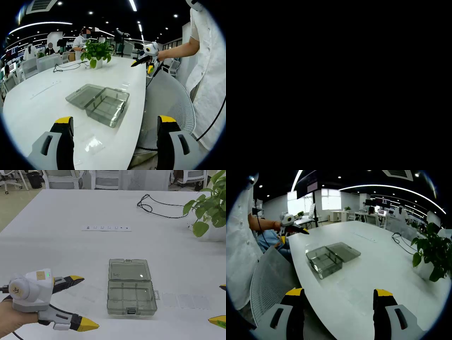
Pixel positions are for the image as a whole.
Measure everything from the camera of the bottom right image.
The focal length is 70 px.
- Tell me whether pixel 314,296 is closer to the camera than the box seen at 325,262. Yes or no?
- Yes
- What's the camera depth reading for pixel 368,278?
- 27.7 centimeters
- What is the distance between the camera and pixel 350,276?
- 29.1 centimeters
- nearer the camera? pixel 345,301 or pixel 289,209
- Pixel 345,301
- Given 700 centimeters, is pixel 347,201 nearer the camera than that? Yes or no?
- Yes
